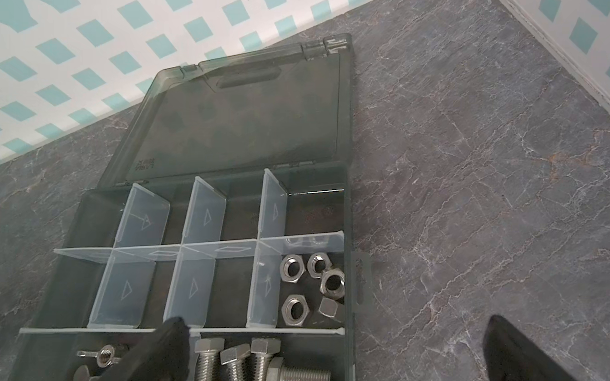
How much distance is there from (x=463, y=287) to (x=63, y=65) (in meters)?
0.574

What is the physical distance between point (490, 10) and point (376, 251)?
0.321 m

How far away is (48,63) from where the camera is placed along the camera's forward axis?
17.91 inches

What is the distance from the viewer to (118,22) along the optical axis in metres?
0.427

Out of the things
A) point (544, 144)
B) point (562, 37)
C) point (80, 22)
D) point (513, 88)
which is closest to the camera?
point (544, 144)

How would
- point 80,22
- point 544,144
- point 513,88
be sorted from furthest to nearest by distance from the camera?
point 80,22, point 513,88, point 544,144

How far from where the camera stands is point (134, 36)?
0.446m

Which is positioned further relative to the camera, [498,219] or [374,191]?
[374,191]

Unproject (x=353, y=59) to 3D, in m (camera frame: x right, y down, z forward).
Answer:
(0.065, -0.161, 0.384)

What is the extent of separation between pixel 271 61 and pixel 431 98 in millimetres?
225

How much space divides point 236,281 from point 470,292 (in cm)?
21.5

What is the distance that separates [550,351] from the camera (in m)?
0.218

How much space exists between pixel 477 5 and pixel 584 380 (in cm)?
38.3

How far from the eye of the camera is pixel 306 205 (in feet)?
1.067

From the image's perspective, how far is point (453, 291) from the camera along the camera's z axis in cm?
25.4

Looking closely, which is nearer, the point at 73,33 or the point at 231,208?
the point at 231,208

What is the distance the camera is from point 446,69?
337 mm

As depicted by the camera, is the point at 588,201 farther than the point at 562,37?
No

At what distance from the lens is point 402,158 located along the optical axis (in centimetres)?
31.3

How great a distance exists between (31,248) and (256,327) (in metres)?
0.355

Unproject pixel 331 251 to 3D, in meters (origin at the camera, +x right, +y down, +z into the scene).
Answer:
(0.026, 0.052, 0.288)

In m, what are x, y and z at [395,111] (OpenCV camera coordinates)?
(0.105, -0.085, 0.338)

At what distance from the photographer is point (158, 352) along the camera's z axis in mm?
88
